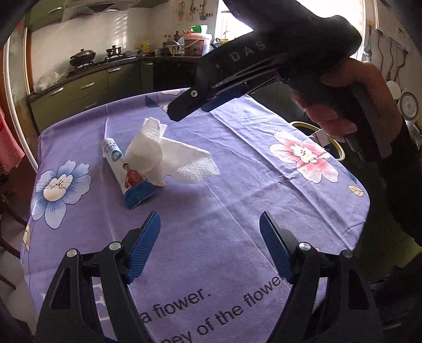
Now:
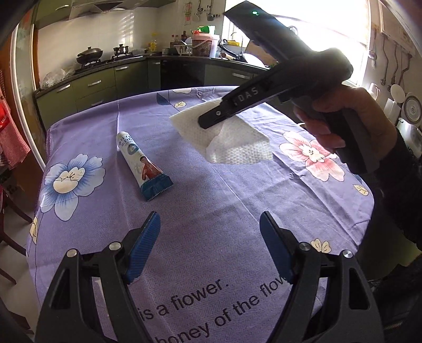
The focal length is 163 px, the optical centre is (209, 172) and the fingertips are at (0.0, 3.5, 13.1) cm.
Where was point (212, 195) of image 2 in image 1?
[195, 202]
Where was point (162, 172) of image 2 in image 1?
[144, 179]
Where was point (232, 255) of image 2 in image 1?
[215, 264]
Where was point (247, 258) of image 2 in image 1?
[230, 268]
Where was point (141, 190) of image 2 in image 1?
[124, 198]
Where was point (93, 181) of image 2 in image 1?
[80, 188]
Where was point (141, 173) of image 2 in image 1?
[124, 181]
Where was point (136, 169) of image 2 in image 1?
[120, 176]
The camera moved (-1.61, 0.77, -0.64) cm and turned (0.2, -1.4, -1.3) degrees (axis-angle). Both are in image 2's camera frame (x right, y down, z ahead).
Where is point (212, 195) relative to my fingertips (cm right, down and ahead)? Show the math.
Same point in image 1: (195, 202)
Lens distortion: small
With the camera's turn undone = (195, 202) rotated by (-0.2, 1.4, 1.3) degrees = (198, 202)
Parallax in x = 198 − 212 = -14 px
Pixels from centre = 198 − 209 = -11 px
Depth = (focal length × move right − pixels from centre × move ahead) ÷ parallax = (163 × (-1.61) − (-11) × (-0.64)) ÷ (-14) = (-262.43 − 7.04) ÷ (-14) = -269.47 ÷ (-14) = 19.2 cm
Right of the camera = (x − centre x) × depth ÷ focal length = (212 − 209) × 19.2 ÷ 163 = 0.4 cm
Down from the camera = (y − centre y) × depth ÷ focal length = (195 − 172) × 19.2 ÷ 163 = 2.7 cm
From the fingertips = (right, down, depth) − fingertips = (0.4, 2.7, 19.2) − (0.0, 3.5, 13.1) = (0.4, -0.8, 6.1) cm
Between the fingers? no
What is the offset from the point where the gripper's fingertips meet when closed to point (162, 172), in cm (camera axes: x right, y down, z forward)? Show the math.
Same point in image 1: (144, 179)
Lens distortion: too large to triangulate
Depth by eye ≈ 19.6 cm
Right of the camera ≈ -5.9 cm
Down from the camera ≈ -0.1 cm
From the fingertips = (right, down, depth) − fingertips = (-5.9, -0.1, 19.6) − (0.0, 3.5, 13.1) = (-5.9, -3.6, 6.5) cm
Between the fingers? no
